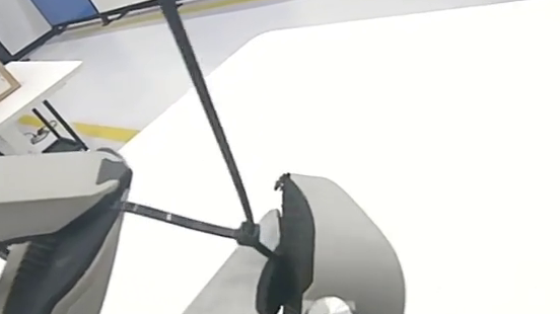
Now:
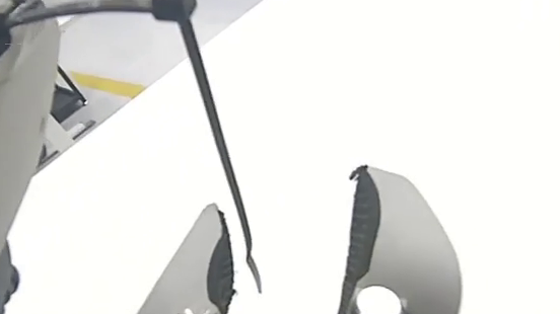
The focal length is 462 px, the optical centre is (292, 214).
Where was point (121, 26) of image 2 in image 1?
[119, 77]
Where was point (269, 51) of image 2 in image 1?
[255, 87]
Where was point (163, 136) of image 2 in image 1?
[159, 173]
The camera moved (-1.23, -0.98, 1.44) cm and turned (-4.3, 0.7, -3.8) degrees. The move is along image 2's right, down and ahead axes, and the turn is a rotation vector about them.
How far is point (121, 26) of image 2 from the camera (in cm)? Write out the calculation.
Match in image 1: (119, 77)
Lens distortion: small
Without the rotation = (119, 77) rotated by (4.3, -0.7, 3.8) degrees = (119, 26)
Disparity in x = 119 - 121 = -2 px, too small to triangulate
Depth: about 280.6 cm
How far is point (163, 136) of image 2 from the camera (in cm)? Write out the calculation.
Match in image 1: (159, 173)
Lens distortion: small
Without the rotation = (159, 173) rotated by (4.3, -0.7, 3.8) degrees = (156, 128)
Disparity in y = 128 - 136 = -8 px, too small to triangulate
Depth: about 45.8 cm
